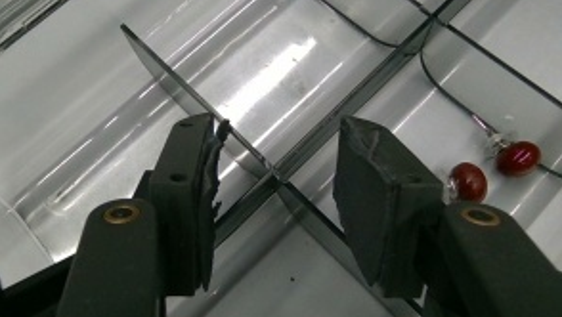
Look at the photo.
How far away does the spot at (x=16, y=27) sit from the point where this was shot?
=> 14.1 centimeters
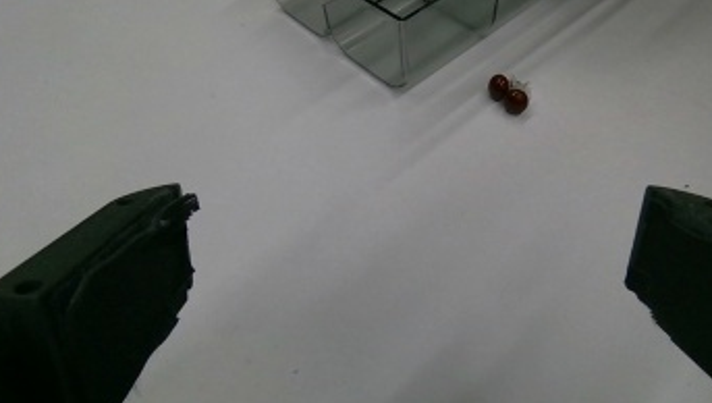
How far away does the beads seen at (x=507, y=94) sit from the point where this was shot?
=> 20.2 centimeters
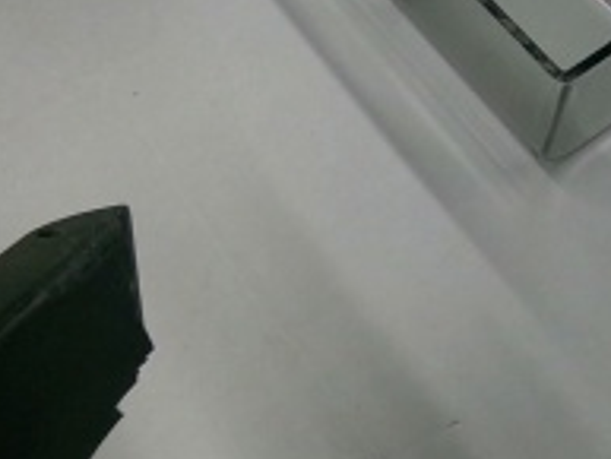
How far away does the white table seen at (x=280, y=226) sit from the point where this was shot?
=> 16.5 centimeters
